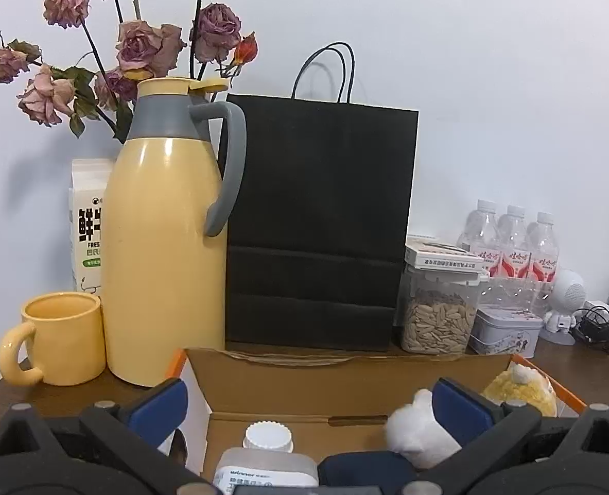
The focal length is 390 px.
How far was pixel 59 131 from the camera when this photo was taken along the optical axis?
1.844 ft

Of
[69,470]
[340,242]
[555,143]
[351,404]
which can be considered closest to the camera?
[69,470]

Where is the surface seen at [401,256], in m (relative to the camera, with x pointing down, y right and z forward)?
(0.011, 0.126, 0.491)

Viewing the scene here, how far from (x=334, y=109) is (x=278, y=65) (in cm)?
16.0

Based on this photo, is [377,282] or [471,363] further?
[377,282]

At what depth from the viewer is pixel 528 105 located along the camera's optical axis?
0.577 m

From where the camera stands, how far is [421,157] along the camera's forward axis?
23.32 inches

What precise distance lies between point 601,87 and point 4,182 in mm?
1200

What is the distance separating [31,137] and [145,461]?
2.392ft

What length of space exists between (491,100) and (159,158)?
542 millimetres

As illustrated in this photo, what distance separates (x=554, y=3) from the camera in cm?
53.7

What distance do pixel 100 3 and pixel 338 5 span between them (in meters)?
0.422

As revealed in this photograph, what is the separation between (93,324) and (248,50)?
0.320 m

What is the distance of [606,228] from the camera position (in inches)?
24.35

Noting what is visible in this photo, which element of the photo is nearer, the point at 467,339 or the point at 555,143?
the point at 467,339

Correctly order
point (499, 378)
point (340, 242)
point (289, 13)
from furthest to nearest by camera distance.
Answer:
point (289, 13), point (340, 242), point (499, 378)

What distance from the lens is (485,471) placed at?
0.199 feet

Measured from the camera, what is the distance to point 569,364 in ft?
1.591

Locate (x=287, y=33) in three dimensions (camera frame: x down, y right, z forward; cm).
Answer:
(-34.5, -2.8, 55.1)

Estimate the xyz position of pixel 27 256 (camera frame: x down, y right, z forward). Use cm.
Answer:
(0.2, -52.5, 59.3)

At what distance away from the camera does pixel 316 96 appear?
1.873 feet

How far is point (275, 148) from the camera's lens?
48.4 cm

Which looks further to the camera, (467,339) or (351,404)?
(467,339)
